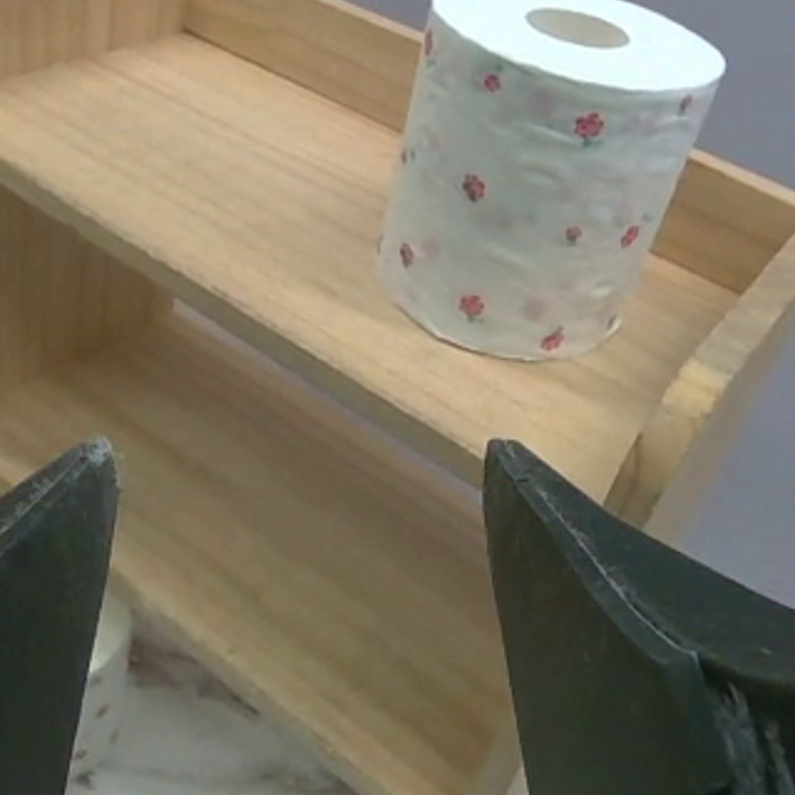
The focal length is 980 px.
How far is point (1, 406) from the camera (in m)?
0.620
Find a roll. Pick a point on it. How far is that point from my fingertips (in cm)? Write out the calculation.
Where the fingertips would meet: pixel (294, 465), depth ≈ 14.9 cm
Roll: pixel (562, 100), depth ≈ 32.0 cm
Forward = object depth - fingertip depth = 32.0 - 14.9 = 17.1 cm
Right of the fingertips ≈ 8.1 cm
Down from the fingertips ≈ -9.7 cm
Total distance = √(forward² + right² + down²) = √(17.1² + 8.1² + (-9.7)²) = 21.3 cm
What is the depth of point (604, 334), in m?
0.398
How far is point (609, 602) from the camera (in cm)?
8.4
